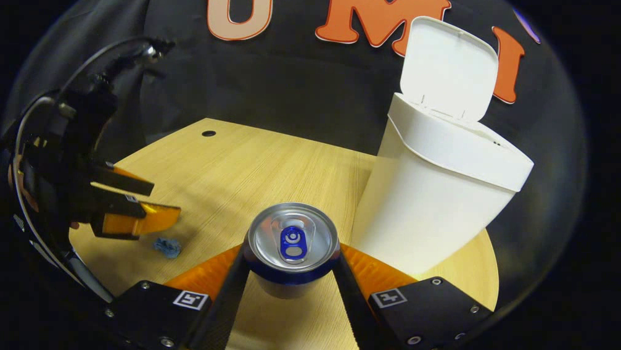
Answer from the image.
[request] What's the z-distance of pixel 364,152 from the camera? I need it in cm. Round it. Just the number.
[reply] 63
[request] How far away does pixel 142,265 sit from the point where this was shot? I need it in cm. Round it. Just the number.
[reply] 19
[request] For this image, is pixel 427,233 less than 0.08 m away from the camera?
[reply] no
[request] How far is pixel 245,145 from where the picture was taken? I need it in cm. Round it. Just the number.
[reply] 56
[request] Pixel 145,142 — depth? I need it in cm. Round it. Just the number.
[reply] 67
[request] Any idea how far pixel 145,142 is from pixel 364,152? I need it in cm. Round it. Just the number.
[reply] 93
